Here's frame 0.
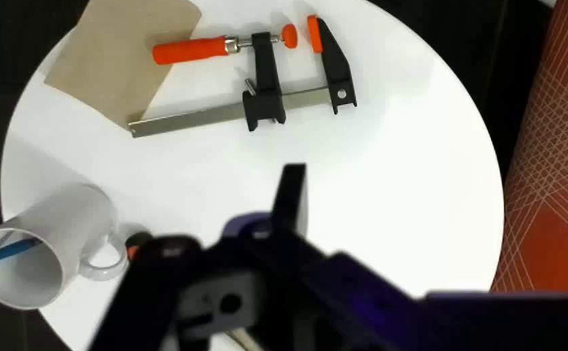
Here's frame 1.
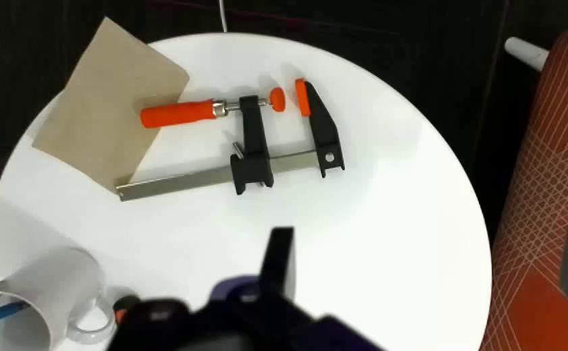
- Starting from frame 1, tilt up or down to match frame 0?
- Down
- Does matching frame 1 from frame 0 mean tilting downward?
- No
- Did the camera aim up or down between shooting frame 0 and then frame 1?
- Up
